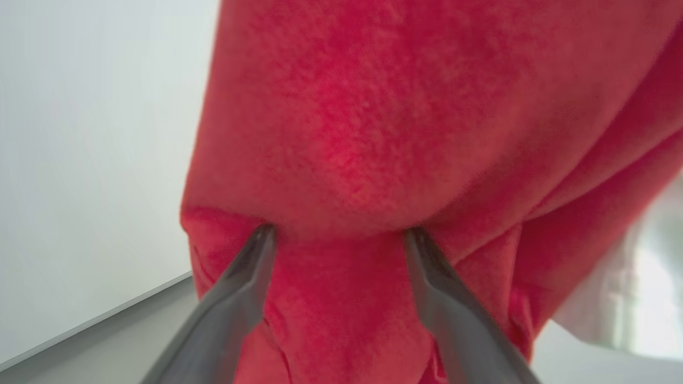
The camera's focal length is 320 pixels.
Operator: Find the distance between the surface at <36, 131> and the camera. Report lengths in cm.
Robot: roughly 41.6 centimetres
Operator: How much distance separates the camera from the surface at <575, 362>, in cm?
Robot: roughly 56.3 centimetres
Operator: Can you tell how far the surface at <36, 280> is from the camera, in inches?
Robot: roughly 19.3 inches
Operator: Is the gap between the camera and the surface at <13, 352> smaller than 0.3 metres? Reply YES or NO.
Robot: NO
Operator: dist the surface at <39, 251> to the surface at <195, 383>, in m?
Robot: roughly 0.622 metres
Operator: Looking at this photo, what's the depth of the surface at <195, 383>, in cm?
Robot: roughly 5.9 centimetres
